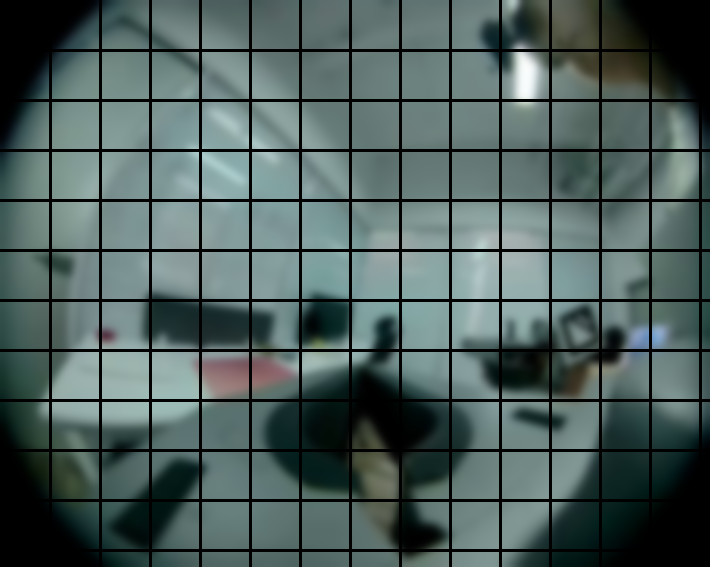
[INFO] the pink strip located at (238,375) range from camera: 23 inches
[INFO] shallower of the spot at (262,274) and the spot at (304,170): the spot at (262,274)
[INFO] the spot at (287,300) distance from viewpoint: 51 inches
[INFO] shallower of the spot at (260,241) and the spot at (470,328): the spot at (260,241)
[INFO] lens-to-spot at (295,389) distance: 3 inches
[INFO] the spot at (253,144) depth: 34 inches
